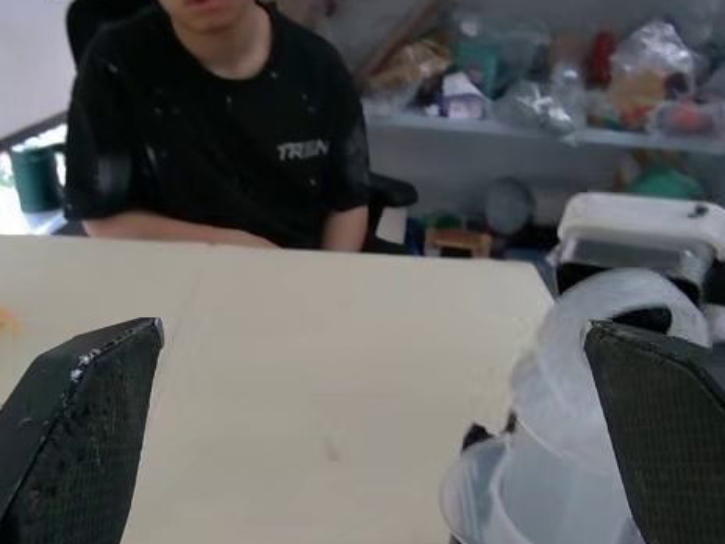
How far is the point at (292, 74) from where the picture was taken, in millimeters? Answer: Close to 901mm.
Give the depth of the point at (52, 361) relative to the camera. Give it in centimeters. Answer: Somewhere near 7.2cm.
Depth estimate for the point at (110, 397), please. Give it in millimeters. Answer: Estimated at 75mm.
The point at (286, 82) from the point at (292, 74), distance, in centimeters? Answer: My estimate is 1.5cm.
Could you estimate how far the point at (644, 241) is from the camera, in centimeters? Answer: It's about 18.8cm away.
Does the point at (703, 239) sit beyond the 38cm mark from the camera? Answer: No
